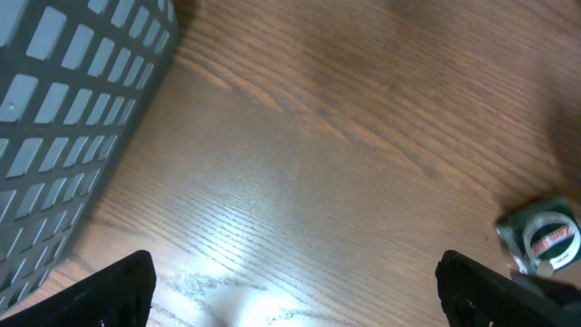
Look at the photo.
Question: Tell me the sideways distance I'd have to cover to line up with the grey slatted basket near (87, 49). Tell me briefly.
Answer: For the grey slatted basket: 12.4 centimeters left.

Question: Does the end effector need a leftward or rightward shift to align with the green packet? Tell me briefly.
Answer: Right, no doubt.

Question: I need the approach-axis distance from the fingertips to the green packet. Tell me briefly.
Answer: I'd say 16.0 centimeters.

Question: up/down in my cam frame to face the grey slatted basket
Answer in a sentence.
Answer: It has to go up to point at the grey slatted basket.

